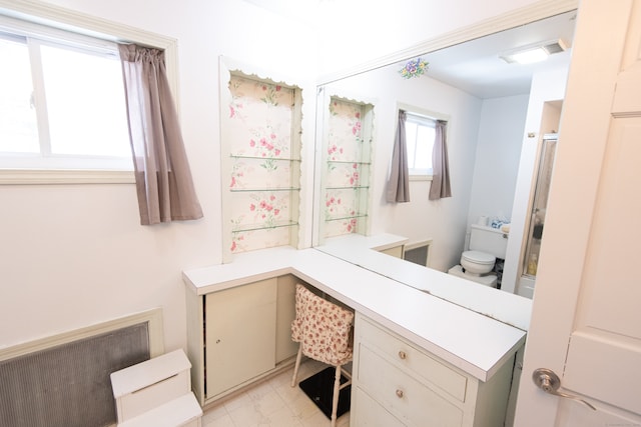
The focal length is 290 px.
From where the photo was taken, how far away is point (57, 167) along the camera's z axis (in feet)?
4.57

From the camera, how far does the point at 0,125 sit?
129cm

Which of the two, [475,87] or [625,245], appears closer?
[625,245]

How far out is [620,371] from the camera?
71cm

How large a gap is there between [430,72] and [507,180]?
711mm

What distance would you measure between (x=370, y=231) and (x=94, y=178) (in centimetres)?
164

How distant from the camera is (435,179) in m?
1.59

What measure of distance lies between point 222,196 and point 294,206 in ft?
1.96

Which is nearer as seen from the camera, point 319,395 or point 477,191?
point 477,191

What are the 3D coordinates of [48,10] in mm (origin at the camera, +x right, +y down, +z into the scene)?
(-1190, -890, 1252)

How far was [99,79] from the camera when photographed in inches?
58.6

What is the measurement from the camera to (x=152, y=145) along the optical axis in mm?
1482

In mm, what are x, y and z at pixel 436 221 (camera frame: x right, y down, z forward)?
(646, 45, 1598)

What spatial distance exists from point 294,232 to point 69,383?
1539 millimetres

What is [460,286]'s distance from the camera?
1497mm

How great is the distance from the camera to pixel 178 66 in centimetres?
159

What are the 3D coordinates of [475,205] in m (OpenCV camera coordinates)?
(0.76, -0.04, 1.41)

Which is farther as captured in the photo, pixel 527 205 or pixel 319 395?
pixel 319 395

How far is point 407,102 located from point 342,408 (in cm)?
192

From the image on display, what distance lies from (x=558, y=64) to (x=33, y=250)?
7.86 feet

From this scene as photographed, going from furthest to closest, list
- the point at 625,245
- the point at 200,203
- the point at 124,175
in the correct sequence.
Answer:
the point at 200,203, the point at 124,175, the point at 625,245

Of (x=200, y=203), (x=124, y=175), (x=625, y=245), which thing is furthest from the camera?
(x=200, y=203)

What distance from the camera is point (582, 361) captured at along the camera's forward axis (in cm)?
76
